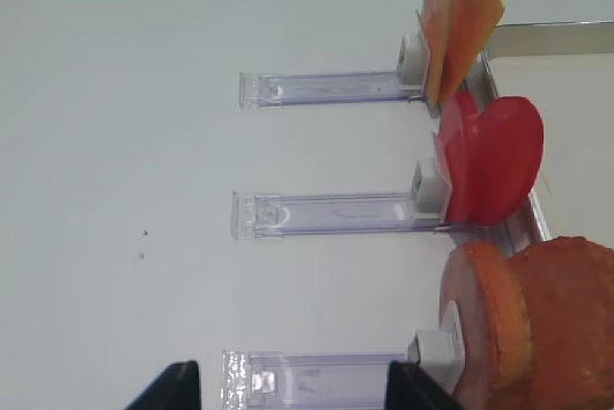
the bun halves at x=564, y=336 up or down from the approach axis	down
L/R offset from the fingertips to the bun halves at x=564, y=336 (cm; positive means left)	-13.3
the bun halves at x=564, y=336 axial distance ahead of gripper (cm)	13.6
